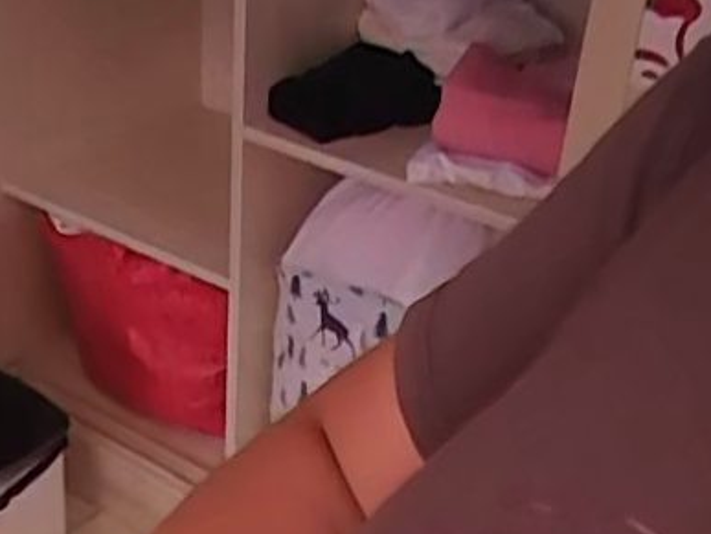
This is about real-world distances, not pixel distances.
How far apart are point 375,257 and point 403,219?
0.194 feet

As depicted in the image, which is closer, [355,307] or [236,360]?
[355,307]

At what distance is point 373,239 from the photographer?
129.1 centimetres

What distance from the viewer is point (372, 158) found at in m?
1.245

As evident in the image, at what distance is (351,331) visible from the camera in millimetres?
1320

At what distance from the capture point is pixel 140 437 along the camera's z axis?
61.20 inches

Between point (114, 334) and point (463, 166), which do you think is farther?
point (114, 334)

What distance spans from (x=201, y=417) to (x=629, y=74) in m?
0.878

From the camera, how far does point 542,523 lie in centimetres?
20.5

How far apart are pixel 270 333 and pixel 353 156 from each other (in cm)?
34.5

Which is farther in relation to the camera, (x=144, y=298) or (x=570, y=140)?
(x=144, y=298)

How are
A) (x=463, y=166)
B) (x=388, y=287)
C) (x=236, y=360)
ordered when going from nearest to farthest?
(x=463, y=166) → (x=388, y=287) → (x=236, y=360)

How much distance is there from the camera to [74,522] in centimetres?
158.6

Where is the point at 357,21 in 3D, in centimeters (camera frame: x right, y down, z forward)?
(0.2, -31.1, 133.6)

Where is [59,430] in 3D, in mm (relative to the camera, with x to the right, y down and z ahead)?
(-412, 228, 1449)

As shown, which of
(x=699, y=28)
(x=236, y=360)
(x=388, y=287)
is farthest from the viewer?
(x=236, y=360)

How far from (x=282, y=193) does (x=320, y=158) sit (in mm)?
69

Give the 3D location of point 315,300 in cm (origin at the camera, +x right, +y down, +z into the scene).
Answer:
(-5.2, 4.2, 133.4)

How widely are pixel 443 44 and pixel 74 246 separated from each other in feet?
1.874

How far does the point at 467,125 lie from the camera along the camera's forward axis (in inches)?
46.17

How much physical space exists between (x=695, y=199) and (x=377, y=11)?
3.678ft

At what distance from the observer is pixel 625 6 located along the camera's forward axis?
921mm

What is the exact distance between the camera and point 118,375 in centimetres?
151.9
